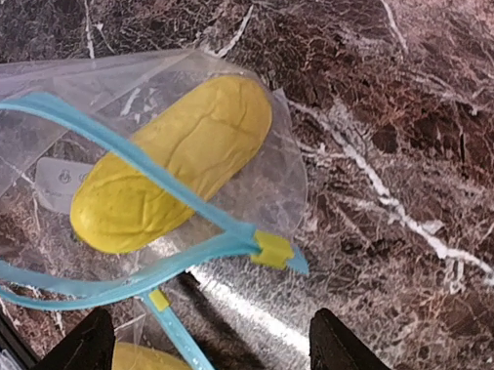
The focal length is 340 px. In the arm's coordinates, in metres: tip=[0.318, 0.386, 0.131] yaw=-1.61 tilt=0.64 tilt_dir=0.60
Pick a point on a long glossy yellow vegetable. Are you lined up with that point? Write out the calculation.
Long glossy yellow vegetable: at (214, 130)
Where the gripper would land if it went straight down: (287, 250)
Offset right in the image ≈ -0.021 m
Offset up in the image ≈ 0.066 m
Image right, in the arm's axes = (cos(yaw), sin(yaw)) = (cos(-1.61), sin(-1.61)) = (-0.039, -0.999)
Image up, in the arm's axes = (-sin(yaw), cos(yaw)) = (0.999, -0.039)
Move = offset right · image right + offset up · image up = -0.021 · (-0.039, -0.999) + 0.066 · (0.999, -0.039) = (0.067, 0.018) m
Target = tip + move = (0.318, 0.386) + (0.067, 0.018) = (0.385, 0.404) m
Length of the move = √(0.067² + 0.018²) = 0.069 m
Lined up (within 0.02 m)? 0.069 ≥ 0.02, so no
